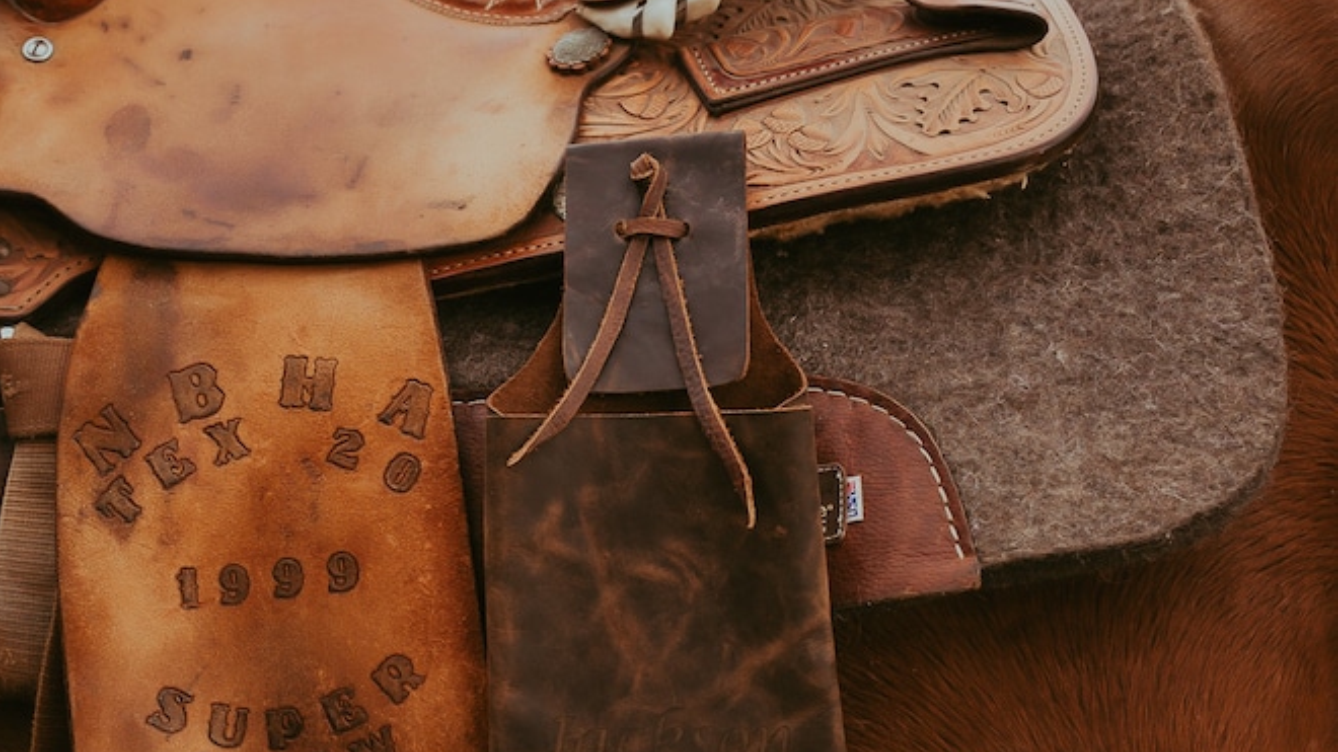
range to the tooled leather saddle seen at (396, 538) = 1.2 m
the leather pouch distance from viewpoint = 1.2 m
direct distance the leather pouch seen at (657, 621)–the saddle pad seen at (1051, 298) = 0.3 m
